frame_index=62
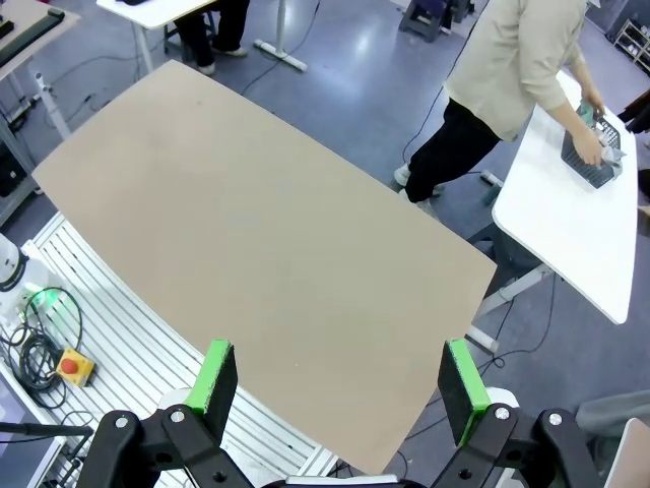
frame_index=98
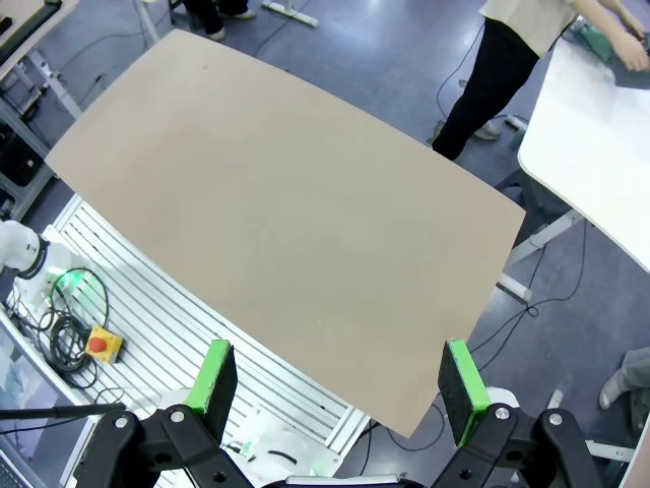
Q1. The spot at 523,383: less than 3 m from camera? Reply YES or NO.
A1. YES

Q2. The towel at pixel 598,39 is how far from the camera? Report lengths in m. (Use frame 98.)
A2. 1.0 m

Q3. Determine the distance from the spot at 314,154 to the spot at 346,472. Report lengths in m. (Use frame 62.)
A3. 1.3 m

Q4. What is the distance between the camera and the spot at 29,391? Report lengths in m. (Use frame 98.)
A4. 0.7 m

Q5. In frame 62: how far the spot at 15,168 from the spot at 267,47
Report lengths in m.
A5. 1.9 m

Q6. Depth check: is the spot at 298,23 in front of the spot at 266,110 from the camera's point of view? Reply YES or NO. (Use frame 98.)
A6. NO

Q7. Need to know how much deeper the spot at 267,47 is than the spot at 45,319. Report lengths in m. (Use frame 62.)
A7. 1.6 m

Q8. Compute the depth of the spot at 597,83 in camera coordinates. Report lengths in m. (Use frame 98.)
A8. 1.0 m

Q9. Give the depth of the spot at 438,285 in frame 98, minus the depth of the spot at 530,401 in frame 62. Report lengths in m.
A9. -0.9 m

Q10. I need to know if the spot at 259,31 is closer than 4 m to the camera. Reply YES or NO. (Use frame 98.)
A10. YES

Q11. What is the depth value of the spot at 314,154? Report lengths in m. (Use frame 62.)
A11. 1.0 m

